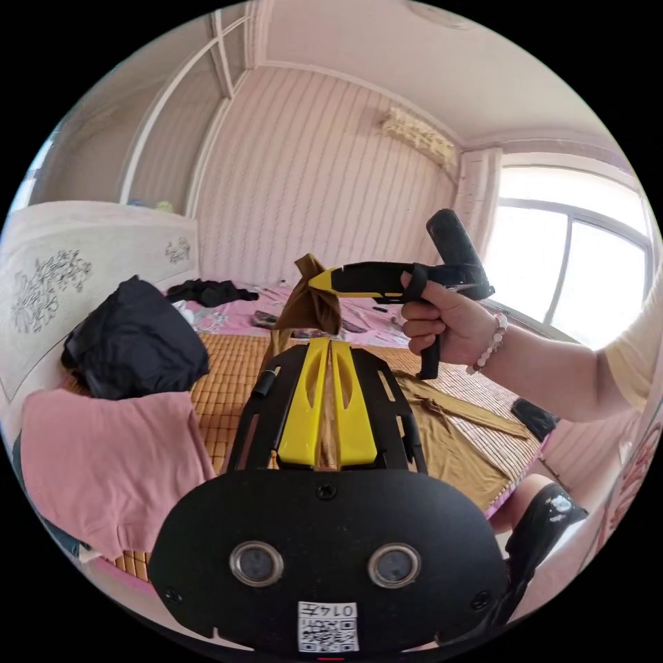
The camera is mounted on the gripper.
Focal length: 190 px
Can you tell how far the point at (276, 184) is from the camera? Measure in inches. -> About 60.5 inches.
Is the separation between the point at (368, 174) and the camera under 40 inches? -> no
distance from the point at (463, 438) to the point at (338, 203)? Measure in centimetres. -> It's about 219.8 centimetres.
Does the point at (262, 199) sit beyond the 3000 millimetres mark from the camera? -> no
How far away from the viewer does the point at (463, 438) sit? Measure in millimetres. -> The camera is 531 millimetres from the point at (463, 438).
